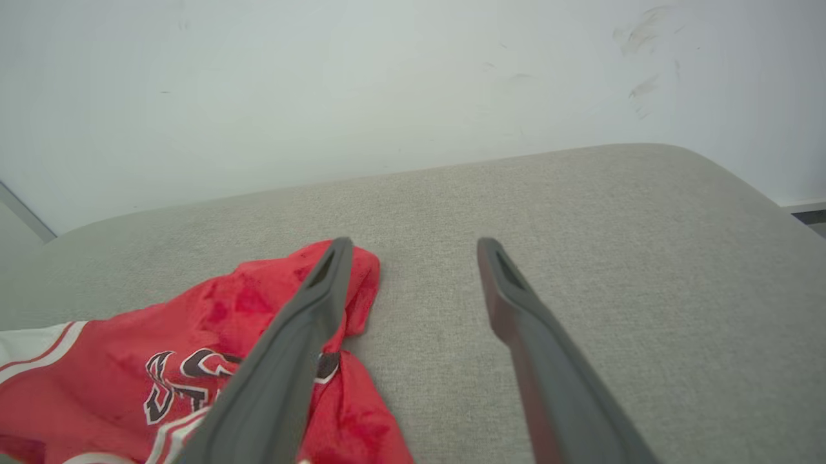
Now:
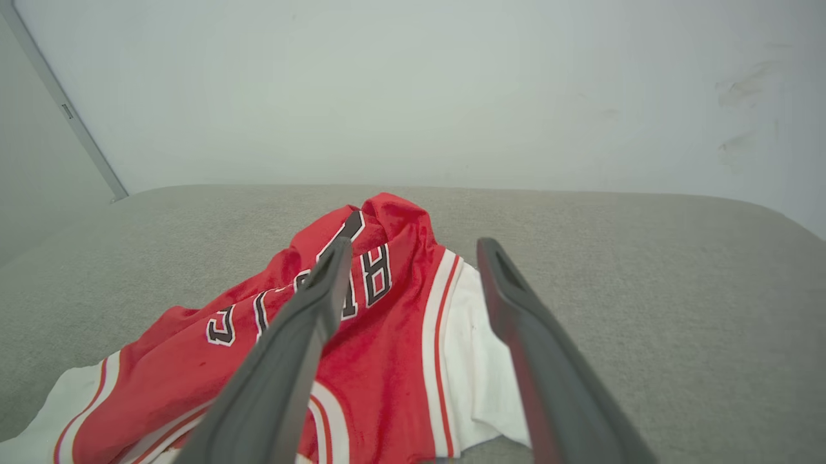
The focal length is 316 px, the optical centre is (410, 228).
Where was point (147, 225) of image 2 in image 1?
[69, 267]
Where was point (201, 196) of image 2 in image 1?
[124, 227]
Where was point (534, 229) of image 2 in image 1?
[456, 203]
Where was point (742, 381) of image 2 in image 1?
[645, 312]
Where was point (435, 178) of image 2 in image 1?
[371, 167]
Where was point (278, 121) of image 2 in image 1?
[197, 134]
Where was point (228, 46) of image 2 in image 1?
[126, 63]
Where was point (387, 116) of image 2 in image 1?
[309, 112]
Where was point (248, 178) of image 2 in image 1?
[180, 199]
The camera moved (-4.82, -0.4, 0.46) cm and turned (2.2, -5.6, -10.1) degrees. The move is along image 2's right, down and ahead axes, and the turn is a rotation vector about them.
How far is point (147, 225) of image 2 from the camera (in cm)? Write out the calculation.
Match in image 1: (69, 267)
Lens distortion: too large to triangulate
Depth by eye ~ 46.9 cm
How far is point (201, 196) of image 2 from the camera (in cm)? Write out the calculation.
Match in image 1: (124, 227)
Lens distortion: too large to triangulate
Depth by eye ~ 54.2 cm
